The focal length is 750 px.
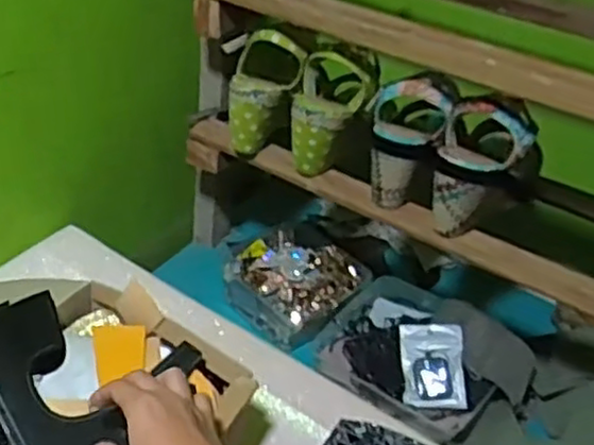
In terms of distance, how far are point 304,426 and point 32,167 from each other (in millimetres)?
421

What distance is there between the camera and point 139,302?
2.259ft

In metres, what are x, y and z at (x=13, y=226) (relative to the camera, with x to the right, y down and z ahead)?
(-0.333, 0.004, 0.843)

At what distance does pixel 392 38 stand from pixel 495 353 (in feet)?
1.410

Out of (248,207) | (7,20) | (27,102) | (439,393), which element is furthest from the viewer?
(248,207)

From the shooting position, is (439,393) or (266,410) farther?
(439,393)

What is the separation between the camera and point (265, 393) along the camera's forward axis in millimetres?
768

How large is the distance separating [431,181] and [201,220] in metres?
0.432

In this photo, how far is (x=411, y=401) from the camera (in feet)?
2.920

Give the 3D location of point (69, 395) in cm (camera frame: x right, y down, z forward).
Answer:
(-19.3, 14.8, 61.1)

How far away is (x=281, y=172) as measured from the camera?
90.2 cm

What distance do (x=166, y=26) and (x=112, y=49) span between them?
8.3 cm

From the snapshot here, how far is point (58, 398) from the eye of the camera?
0.605 metres

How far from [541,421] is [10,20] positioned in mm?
756

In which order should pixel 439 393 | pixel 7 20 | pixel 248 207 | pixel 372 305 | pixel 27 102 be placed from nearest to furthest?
pixel 7 20 → pixel 27 102 → pixel 439 393 → pixel 372 305 → pixel 248 207

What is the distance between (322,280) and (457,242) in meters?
0.243

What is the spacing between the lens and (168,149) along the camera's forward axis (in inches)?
40.08

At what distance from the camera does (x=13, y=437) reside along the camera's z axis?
22.38 inches

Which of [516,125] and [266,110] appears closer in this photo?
[516,125]

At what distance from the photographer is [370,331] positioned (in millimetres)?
961

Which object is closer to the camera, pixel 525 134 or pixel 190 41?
pixel 525 134

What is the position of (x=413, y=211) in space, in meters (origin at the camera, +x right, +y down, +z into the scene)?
(0.120, -0.011, 0.825)

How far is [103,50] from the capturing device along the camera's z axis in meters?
0.859
